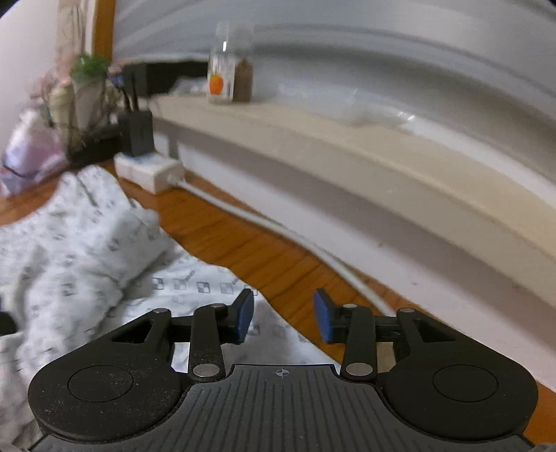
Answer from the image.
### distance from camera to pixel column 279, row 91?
24.3 cm

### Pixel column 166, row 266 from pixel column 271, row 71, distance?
26.4 cm

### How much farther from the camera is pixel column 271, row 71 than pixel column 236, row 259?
6.8 cm

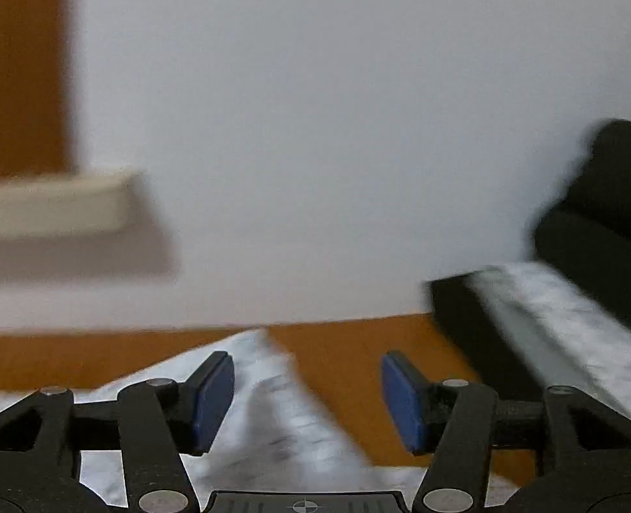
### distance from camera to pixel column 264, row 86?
26.9 cm

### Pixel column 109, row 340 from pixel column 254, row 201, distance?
13.5 cm

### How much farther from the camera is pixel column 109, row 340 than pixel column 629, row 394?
9.1 cm

